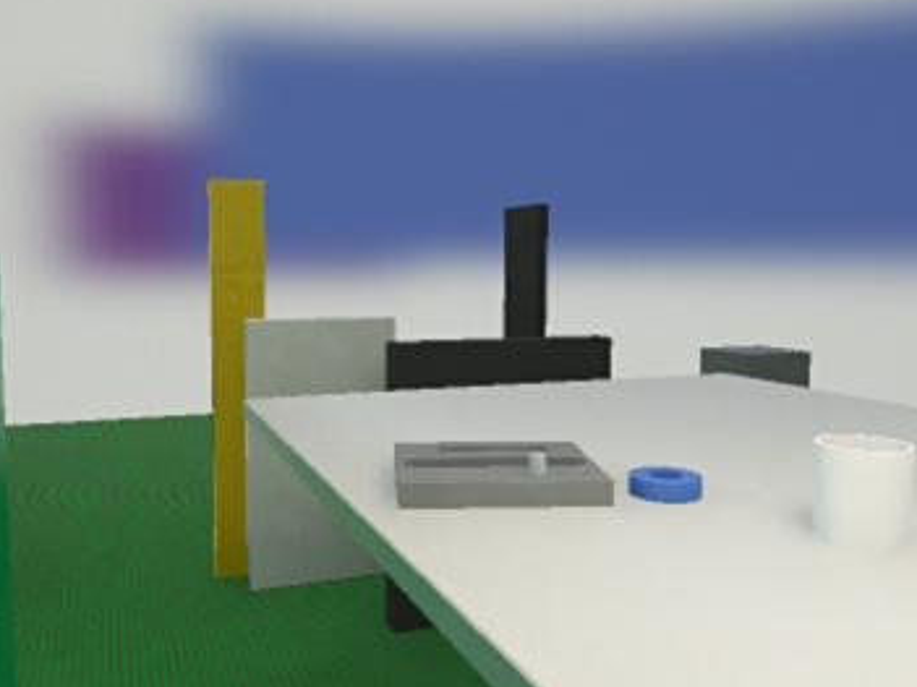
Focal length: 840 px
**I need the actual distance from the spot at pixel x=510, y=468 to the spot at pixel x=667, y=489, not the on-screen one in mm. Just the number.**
148

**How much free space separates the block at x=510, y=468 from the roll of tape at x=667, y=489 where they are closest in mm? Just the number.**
27

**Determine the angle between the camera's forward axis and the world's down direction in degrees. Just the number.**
85

